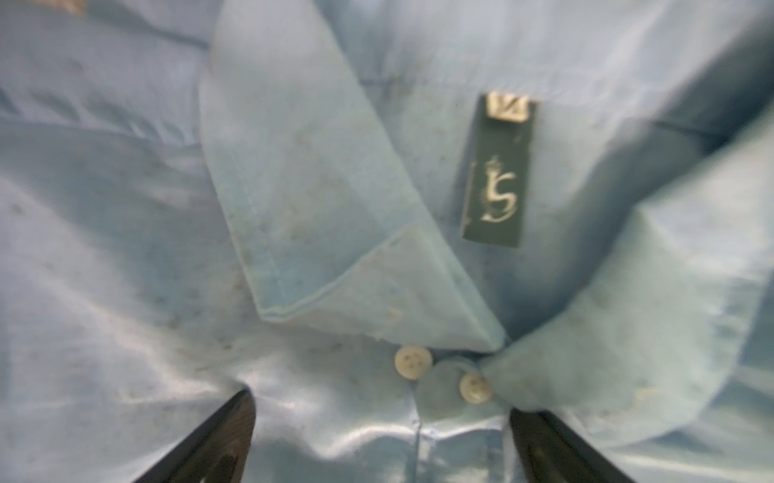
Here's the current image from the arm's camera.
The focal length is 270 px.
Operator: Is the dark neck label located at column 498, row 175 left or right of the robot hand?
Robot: right
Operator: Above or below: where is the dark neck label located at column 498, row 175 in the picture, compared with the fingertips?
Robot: above
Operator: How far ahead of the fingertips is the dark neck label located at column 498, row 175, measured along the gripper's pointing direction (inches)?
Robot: 0.6
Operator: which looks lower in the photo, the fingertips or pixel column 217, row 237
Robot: the fingertips
